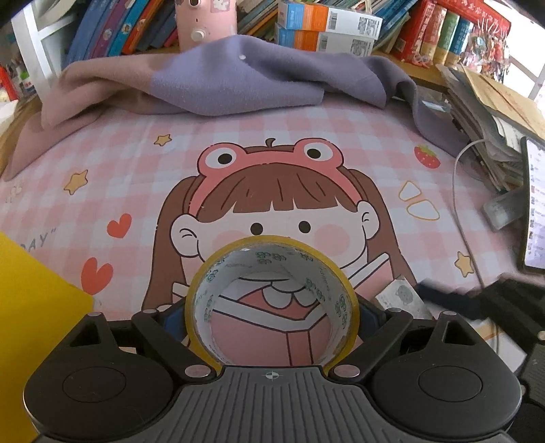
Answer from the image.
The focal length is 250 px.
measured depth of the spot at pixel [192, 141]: 23.8 cm
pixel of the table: [112, 163]
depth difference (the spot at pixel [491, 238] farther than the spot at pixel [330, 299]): 6.2 cm
